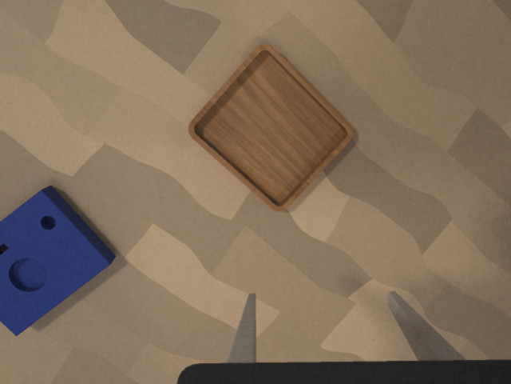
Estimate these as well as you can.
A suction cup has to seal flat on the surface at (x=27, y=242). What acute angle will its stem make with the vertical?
Approximately 0°.
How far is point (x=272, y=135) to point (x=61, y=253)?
Approximately 14.6 centimetres.
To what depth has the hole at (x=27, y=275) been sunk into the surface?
Approximately 0.6 centimetres.
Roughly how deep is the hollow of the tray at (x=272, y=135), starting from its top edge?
Approximately 0.8 centimetres.
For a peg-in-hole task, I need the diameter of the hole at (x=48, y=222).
Approximately 0.8 centimetres.
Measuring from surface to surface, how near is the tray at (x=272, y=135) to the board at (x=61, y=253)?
Approximately 8.6 centimetres.
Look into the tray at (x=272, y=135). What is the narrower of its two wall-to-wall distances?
Approximately 6.4 centimetres.
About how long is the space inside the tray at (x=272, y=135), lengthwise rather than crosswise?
Approximately 7.3 centimetres.
